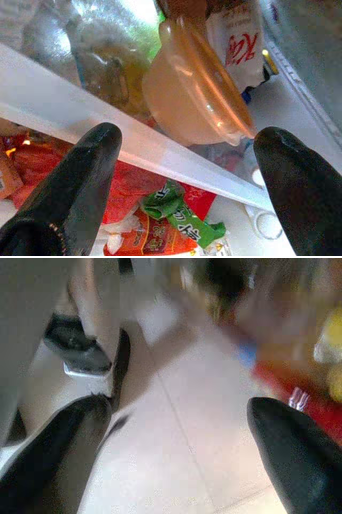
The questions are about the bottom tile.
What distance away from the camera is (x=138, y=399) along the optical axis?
1.768ft

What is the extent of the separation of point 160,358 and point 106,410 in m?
0.454

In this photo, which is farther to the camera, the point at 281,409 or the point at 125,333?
the point at 125,333

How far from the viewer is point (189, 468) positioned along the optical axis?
536 millimetres

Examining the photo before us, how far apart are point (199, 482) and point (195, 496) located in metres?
0.035

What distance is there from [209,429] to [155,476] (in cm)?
17.9

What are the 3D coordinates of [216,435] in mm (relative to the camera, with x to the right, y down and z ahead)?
(112, 125, 535)

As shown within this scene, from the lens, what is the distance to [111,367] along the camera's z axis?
20.59 inches

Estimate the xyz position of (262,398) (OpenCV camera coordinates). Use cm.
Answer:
(4.0, 0.6, 9.3)

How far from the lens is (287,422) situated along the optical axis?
0.240 feet

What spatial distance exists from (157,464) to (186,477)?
0.080 metres

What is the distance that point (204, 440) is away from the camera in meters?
0.536

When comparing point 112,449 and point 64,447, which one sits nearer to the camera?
point 64,447

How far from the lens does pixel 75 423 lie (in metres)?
0.071

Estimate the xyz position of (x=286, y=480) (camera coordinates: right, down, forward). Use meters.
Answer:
(0.039, 0.032, 0.072)

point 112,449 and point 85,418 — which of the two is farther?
point 112,449

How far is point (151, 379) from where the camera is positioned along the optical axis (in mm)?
543

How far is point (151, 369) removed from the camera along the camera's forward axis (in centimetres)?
54.3

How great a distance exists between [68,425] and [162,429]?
0.479 m

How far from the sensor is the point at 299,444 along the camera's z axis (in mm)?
66
